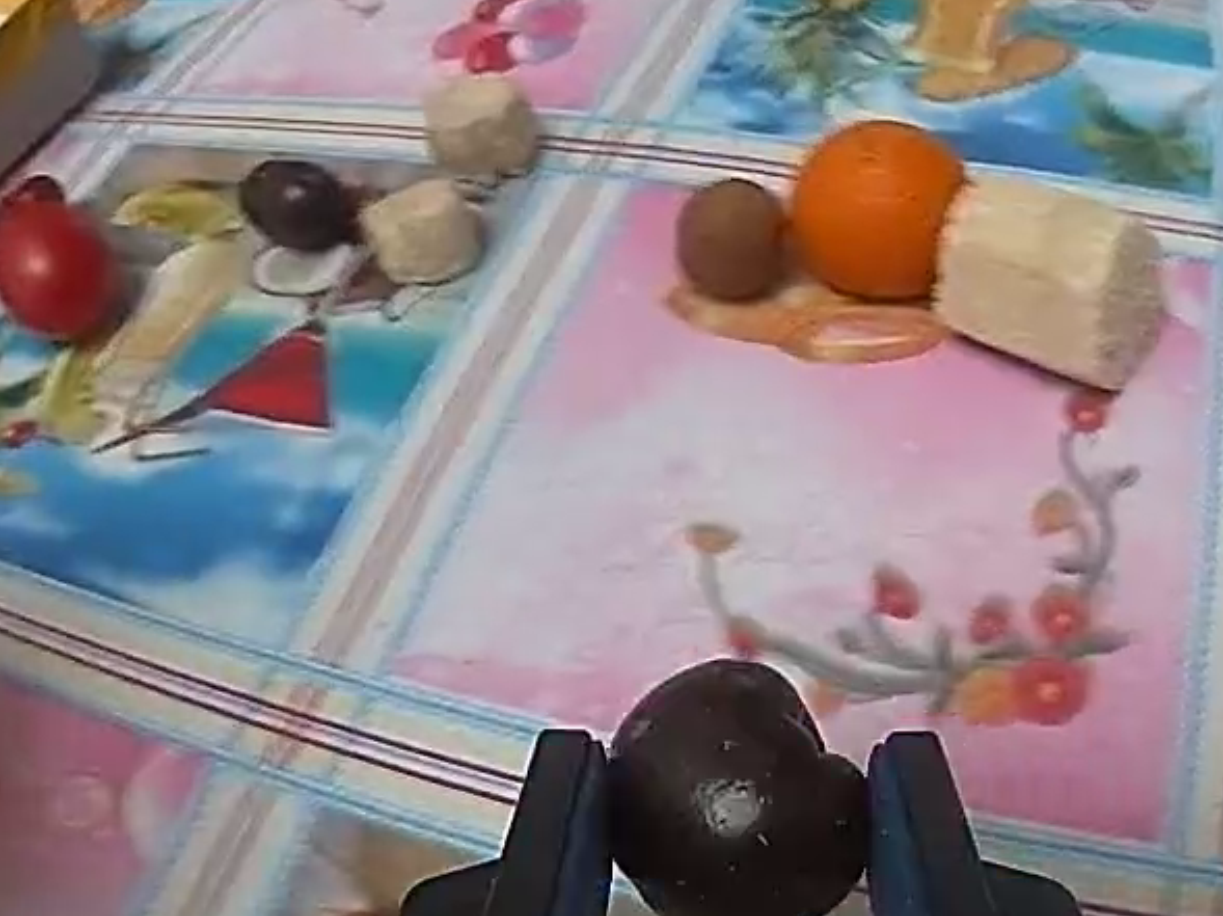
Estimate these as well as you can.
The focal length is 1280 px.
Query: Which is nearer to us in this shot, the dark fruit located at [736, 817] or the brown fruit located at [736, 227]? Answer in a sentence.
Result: Comparing the dark fruit located at [736, 817] and the brown fruit located at [736, 227], the smaller distance from the camera belongs to the dark fruit.
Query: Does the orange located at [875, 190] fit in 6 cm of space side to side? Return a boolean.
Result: True
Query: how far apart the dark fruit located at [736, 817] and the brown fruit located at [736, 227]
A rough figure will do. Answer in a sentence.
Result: Between the dark fruit located at [736, 817] and the brown fruit located at [736, 227], the distance is 14 cm.
